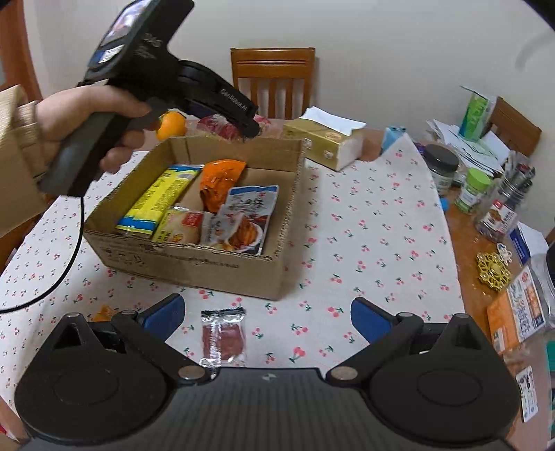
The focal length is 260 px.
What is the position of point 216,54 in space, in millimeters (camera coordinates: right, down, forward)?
(-252, -902, 1017)

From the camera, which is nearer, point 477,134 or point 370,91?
point 477,134

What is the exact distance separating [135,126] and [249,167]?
27.9cm

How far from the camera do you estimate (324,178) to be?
43.5 cm

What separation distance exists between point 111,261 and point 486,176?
61.3 cm

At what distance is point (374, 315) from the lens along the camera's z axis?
0.107 meters

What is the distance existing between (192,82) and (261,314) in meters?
0.237

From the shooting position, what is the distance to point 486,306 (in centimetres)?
25.4

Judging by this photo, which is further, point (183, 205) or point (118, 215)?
point (183, 205)

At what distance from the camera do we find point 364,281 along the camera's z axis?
11.70 inches

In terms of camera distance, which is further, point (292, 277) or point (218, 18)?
point (218, 18)

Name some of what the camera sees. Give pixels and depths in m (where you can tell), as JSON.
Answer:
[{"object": "black cable", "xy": [71, 262]}, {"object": "orange bag", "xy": [218, 177], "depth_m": 0.389}, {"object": "yellow packet", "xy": [156, 197], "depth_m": 0.365}, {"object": "blue-and-white pouch", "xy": [248, 211], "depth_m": 0.336}]

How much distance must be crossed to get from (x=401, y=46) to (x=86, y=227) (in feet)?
4.345

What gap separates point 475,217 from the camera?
355mm

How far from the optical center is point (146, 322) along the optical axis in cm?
9.2

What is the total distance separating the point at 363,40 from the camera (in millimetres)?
852

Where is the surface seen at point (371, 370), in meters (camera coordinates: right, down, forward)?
(0.027, 0.034, 0.057)

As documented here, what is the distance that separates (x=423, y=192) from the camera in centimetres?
36.5
